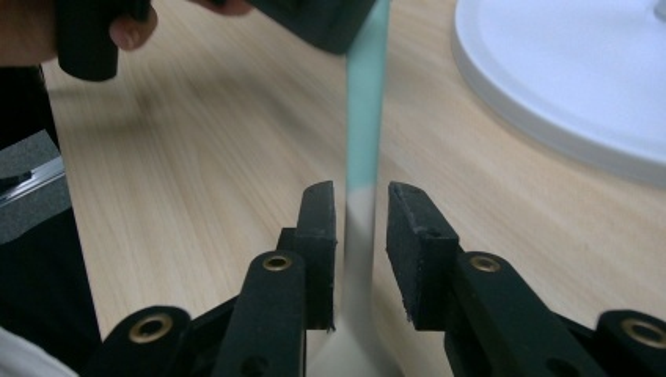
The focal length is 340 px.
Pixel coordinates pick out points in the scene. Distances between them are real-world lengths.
The vector from point (x=435, y=288) to point (x=607, y=239) has a length of 9.0 cm.
In the depth comparison of point (x=564, y=357) and point (x=607, y=239), the closer one is point (x=564, y=357).
Point (x=41, y=16) and point (x=244, y=261) sit about 13.5 cm from each other.
The camera is separated from point (x=41, y=16) by 14.4 cm.
Looking through the camera, point (x=435, y=288) is about 7.4 cm away.
Between point (x=583, y=117) and point (x=264, y=269), the one closer to the camera is point (x=264, y=269).
In camera coordinates, point (x=244, y=261) has a depth of 13.8 cm.
